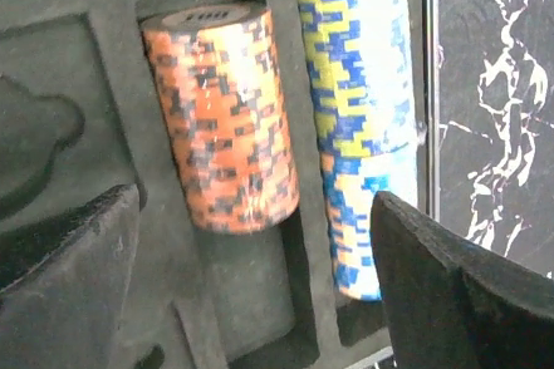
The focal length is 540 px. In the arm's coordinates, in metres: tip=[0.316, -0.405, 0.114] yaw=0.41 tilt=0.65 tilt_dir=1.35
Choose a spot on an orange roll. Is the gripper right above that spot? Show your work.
Orange roll: at (221, 119)
Going straight down, the gripper lands at: (222, 169)
Error right in the image ≈ 0.000 m
Error up in the image ≈ 0.016 m
Image right, in the arm's axes = (cos(yaw), sin(yaw)) = (cos(0.41), sin(0.41)) = (0.917, 0.399)
Image up, in the arm's axes = (-sin(yaw), cos(yaw)) = (-0.399, 0.917)
Move = error right × image right + error up × image up = 0.000 × (0.917, 0.399) + 0.016 × (-0.399, 0.917) = (-0.006, 0.015) m
New position = tip + move = (0.316, -0.405) + (-0.006, 0.015) = (0.310, -0.390) m
Distance to move = √((-0.006)² + 0.015²) = 0.016 m
Lined up (within 0.02 m)? 0.016 < 0.02, so yes
